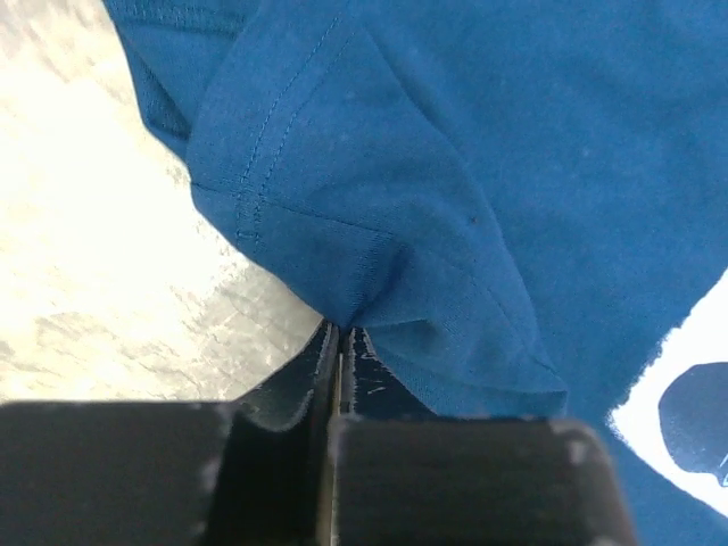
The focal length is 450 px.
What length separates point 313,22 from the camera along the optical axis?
138mm

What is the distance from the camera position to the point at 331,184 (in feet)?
0.481

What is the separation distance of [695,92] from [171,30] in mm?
190

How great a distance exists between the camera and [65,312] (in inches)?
5.81

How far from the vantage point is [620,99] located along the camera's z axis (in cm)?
16.5

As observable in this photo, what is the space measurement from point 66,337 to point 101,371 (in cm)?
1.6

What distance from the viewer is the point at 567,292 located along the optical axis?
0.586 feet

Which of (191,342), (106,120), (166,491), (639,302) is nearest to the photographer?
(166,491)

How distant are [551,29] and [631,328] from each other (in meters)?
0.124

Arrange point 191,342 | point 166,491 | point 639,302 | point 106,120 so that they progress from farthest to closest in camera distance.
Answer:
point 639,302
point 191,342
point 106,120
point 166,491

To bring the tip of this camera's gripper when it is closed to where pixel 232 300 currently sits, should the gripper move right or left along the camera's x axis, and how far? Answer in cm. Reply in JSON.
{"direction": "left", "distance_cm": 4.0}

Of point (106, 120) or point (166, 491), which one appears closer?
point (166, 491)

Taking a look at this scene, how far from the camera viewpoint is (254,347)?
0.534 ft

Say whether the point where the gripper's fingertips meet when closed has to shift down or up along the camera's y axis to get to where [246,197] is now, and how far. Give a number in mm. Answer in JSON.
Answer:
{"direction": "up", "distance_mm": 43}

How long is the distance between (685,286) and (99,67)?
0.774 ft

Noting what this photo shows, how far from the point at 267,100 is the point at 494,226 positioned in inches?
3.53

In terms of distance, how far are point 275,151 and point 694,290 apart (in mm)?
185

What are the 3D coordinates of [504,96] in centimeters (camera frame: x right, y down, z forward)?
(5.0, -6.4, 15.6)

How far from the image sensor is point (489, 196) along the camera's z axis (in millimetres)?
164

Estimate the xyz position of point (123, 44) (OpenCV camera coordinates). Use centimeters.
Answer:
(-7.1, -6.9, 13.2)

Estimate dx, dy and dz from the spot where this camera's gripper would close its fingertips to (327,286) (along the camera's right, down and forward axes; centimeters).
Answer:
(-0.6, -1.4, 0.1)

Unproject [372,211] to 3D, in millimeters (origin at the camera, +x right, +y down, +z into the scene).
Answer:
(3, -22, 149)

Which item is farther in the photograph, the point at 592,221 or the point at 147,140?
the point at 592,221

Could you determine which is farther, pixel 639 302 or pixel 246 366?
pixel 639 302

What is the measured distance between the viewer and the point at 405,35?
0.145m

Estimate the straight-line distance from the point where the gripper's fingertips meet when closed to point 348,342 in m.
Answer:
0.030

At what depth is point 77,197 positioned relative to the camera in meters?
0.140
